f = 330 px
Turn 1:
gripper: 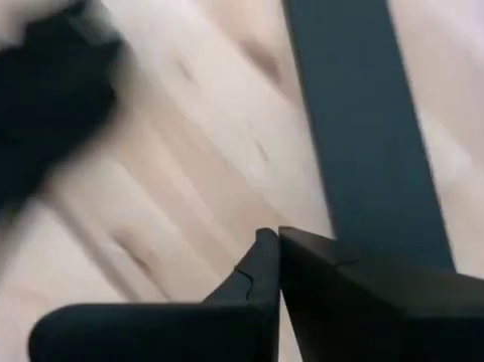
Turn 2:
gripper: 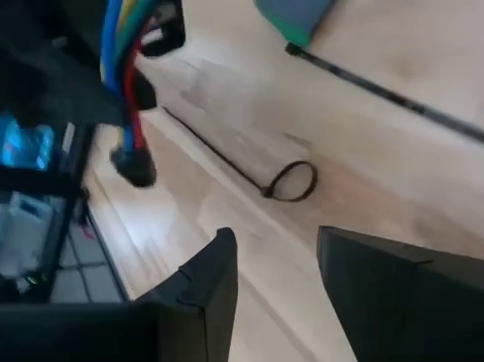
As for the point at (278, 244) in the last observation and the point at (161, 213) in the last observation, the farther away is the point at (161, 213) in the last observation.
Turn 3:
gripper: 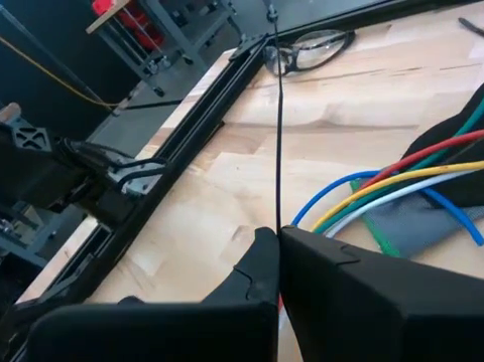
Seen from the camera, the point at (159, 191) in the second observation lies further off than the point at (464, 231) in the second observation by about 21.3 centimetres.
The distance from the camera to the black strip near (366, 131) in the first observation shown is 14.7 centimetres.
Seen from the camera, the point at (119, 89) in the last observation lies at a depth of 430.3 centimetres.
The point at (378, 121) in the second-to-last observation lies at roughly 17.2 centimetres from the camera.
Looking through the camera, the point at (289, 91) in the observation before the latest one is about 22.4 centimetres away.
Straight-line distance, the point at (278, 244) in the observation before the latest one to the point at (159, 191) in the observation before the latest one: 17.8 centimetres.
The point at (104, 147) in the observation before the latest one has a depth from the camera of 50.4 centimetres.
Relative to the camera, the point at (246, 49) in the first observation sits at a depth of 17.4 centimetres.
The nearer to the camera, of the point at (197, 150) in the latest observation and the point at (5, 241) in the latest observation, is the point at (197, 150) in the latest observation.
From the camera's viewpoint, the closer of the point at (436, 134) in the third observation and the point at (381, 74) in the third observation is the point at (436, 134) in the third observation.
